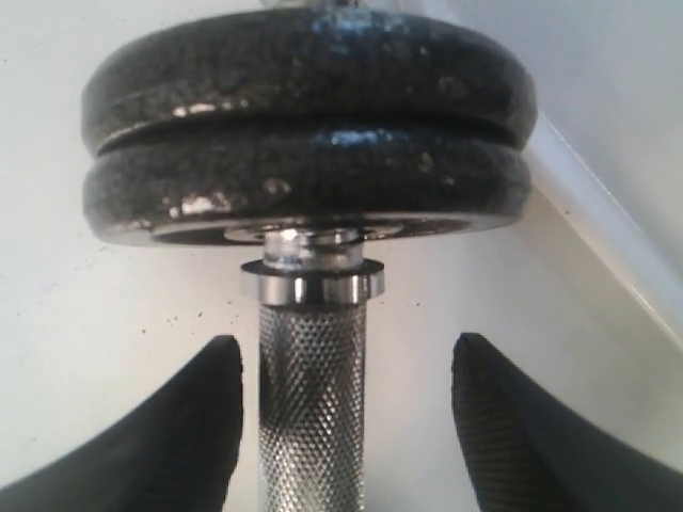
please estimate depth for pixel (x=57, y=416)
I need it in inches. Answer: Maybe 6.7 inches.
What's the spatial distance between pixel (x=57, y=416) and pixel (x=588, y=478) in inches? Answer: Close to 6.4 inches.
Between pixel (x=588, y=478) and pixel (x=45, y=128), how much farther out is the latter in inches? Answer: Pixel (x=45, y=128) is 3.9 inches farther back.
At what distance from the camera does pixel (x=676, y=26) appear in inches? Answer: 7.1 inches, roughly.
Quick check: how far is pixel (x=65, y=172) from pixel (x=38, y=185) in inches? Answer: Close to 0.4 inches.
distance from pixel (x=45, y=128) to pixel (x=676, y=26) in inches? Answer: About 8.3 inches apart.
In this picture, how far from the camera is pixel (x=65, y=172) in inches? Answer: About 6.5 inches from the camera.
